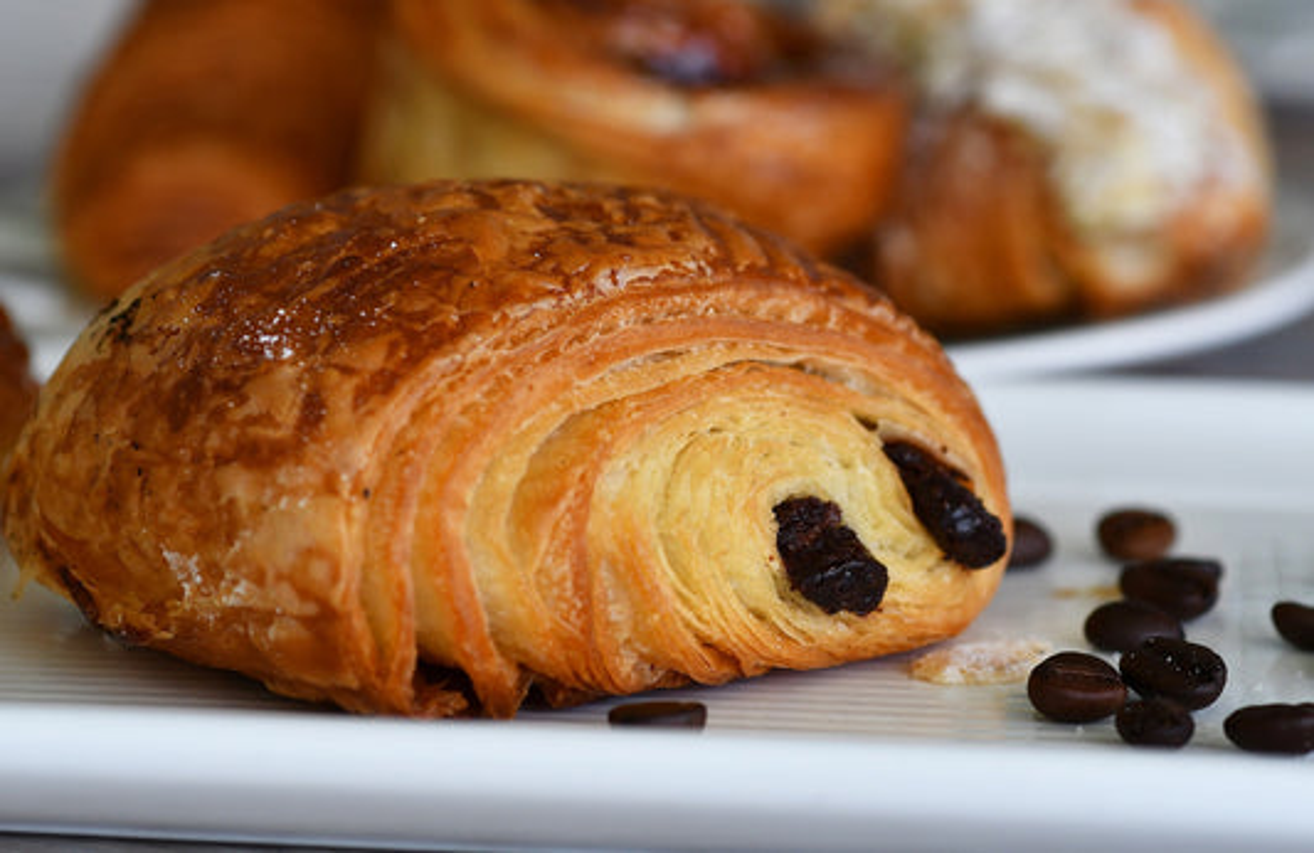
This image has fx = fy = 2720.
the pastry crumb near (979, 661) distance to camera:
28.7 cm
the point at (57, 481) z distance from camera:
28.2 cm
the point at (235, 553) distance from viewpoint:
26.5 cm
camera depth of the point at (972, 595):
29.5 cm
